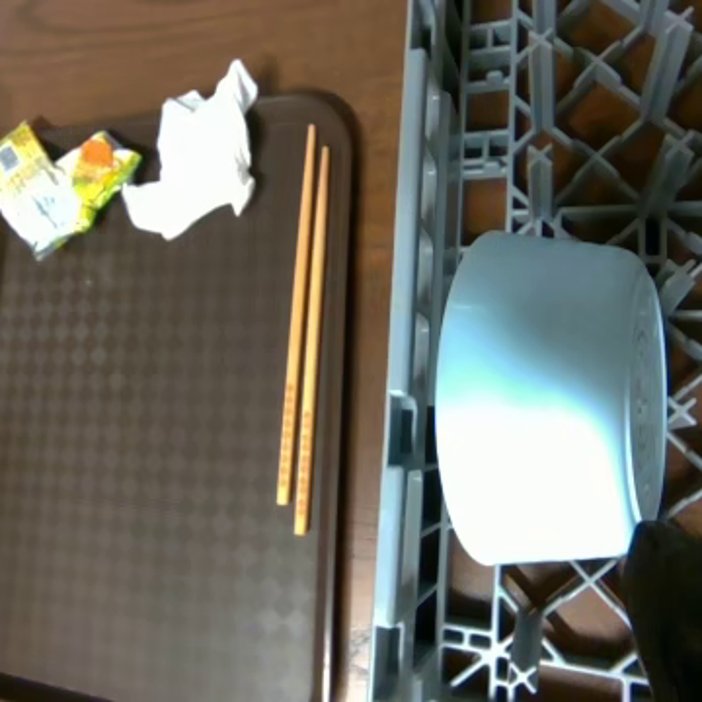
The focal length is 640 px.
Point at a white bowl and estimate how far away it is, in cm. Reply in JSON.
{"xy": [552, 373], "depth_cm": 17.2}
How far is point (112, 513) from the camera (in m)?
0.426
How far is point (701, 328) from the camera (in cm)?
30.9
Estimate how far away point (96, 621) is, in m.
0.419
